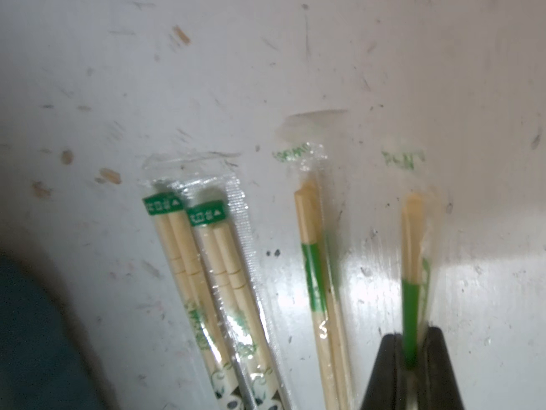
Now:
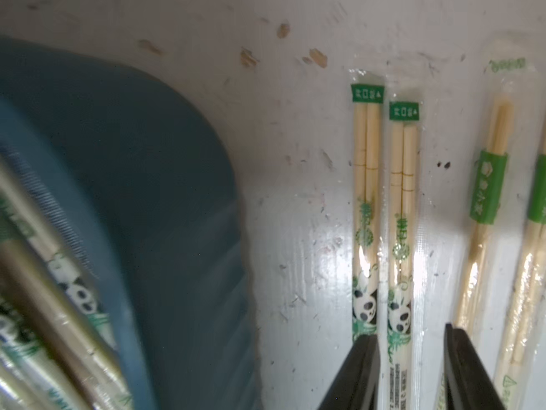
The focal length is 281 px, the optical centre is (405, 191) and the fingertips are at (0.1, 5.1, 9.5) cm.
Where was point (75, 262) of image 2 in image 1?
out of view
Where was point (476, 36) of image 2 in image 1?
[265, 125]
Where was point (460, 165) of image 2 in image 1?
[289, 250]
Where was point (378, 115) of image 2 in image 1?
[183, 221]
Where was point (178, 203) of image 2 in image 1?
out of view
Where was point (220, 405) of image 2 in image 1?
out of view
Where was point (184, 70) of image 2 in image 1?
out of view
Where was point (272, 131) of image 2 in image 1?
[88, 252]
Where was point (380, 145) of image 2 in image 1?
[196, 248]
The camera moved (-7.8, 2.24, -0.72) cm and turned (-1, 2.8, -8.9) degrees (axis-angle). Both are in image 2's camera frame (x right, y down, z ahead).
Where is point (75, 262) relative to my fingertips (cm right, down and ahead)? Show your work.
In image 1: out of view, so can't triangulate
Depth ≈ 11.6 cm
Right of the camera ≈ -13.7 cm
Down from the camera ≈ 2.7 cm
From the fingertips = (right, down, depth) − fingertips = (-13.7, 2.7, 11.6) − (0.1, 5.1, 9.5) = (-13.8, -2.4, 2.1) cm
Between the fingers? no
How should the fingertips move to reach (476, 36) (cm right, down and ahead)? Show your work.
In image 1: (265, 125)
Lens distortion: small
Corrected for the turn = (265, 125) rotated by (1, -2.8, 8.9) degrees = (260, 95)
Disparity in x = 260 − 476 = -216 px
Pixels from centre = 260 − 405 = -145 px
Depth = (focal length × move right − pixels from centre × move ahead) / disparity = (281 × (-7.8) − (-145) × (-0.72)) / (-216) = (-2191.8 − 104.4) / (-216) = -2296.2 / (-216) = 10.6 cm
Right of the camera ≈ 2.7 cm
Down from the camera ≈ -5.4 cm
From the fingertips = (right, down, depth) − fingertips = (2.7, -5.4, 10.6) − (0.1, 5.1, 9.5) = (2.6, -10.5, 1.1) cm
Between the fingers? no
